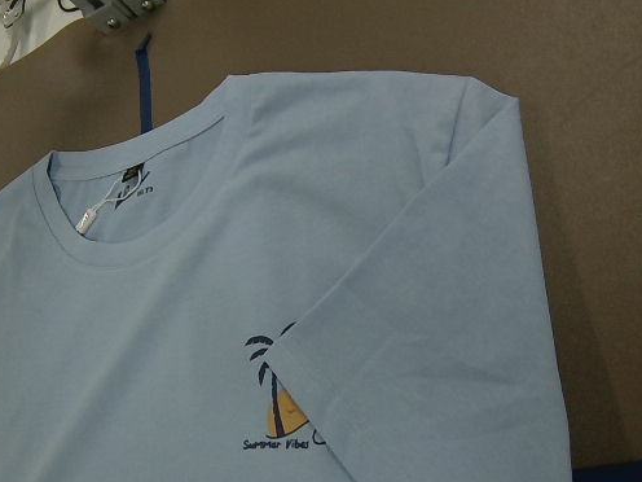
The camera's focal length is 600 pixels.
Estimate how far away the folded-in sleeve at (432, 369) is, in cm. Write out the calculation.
Physical size ≈ 13.1 cm
Opposite edges: (298, 404), (551, 339)
Size in the image = √((551 - 298)² + (404 - 339)²) = 261 px
Distance = focal length · physical size / size in the image = 600 · 13.1 / 261 = 30.1 cm
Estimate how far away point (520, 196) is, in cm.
30.1
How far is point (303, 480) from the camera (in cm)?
31.2
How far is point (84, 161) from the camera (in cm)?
45.2
